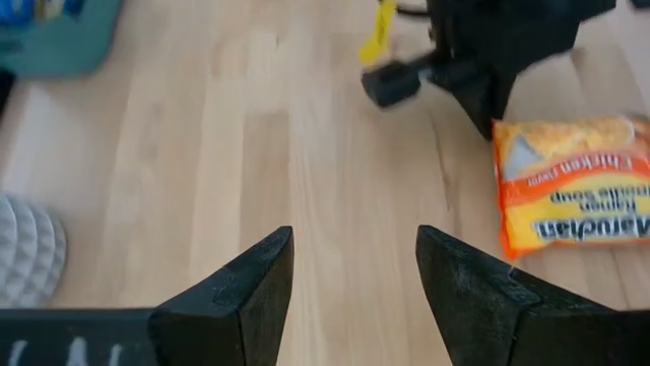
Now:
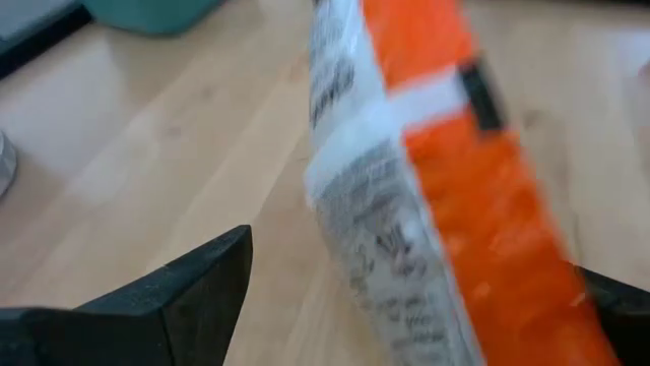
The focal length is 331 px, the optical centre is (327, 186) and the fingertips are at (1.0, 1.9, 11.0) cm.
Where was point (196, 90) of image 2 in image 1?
[149, 108]
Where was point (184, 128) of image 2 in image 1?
[158, 146]
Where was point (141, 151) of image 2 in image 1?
[138, 176]
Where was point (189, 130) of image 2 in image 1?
[162, 146]
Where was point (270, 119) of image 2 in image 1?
[216, 113]
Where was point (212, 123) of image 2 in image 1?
[176, 133]
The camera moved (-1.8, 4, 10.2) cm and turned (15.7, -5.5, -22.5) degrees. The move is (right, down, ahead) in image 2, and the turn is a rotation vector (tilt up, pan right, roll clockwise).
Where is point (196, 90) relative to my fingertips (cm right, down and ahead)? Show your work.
Same point in image 1: (149, 108)
Lens distortion: small
With the camera's turn undone = (149, 108) rotated by (-15.7, 5.5, 22.5) degrees = (217, 149)
Disparity in y = 149 − 90 = 59 px
Pixels from centre = 149 − 186 = -37 px
Depth = (focal length × move down − pixels from centre × move ahead) / disparity = (331 × 4 − (-37) × 10.2) / 59 = (1324 − (-377.4)) / 59 = 1701.4 / 59 = 28.8 cm
Right of the camera = (x − centre x) × depth / focal length = (196 − 327) × 28.8 / 331 = -11.4 cm
Down from the camera = (y − centre y) × depth / focal length = (90 − 186) × 28.8 / 331 = -8.4 cm
Offset = (right, down, depth) − fingertips = (-11.4, -8.4, 28.8) − (1.0, 1.9, 11.0) = (-12.4, -10.3, 17.8) cm
Between the fingers? no
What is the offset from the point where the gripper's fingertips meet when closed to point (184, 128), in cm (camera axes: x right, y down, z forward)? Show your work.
Same point in image 1: (158, 146)
Lens distortion: small
With the camera's turn undone = (158, 146) rotated by (-15.7, 5.5, 22.5) degrees = (208, 182)
Disparity in y = 182 − 128 = 54 px
Pixels from centre = 182 − 186 = -4 px
Depth = (focal length × move down − pixels from centre × move ahead) / disparity = (331 × 4 − (-4) × 10.2) / 54 = (1324 − (-40.8)) / 54 = 1364.8 / 54 = 25.3 cm
Right of the camera = (x − centre x) × depth / focal length = (184 − 327) × 25.3 / 331 = -10.9 cm
Down from the camera = (y − centre y) × depth / focal length = (128 − 186) × 25.3 / 331 = -4.4 cm
Offset = (right, down, depth) − fingertips = (-10.9, -4.4, 25.3) − (1.0, 1.9, 11.0) = (-11.9, -6.3, 14.3) cm
Between the fingers? no
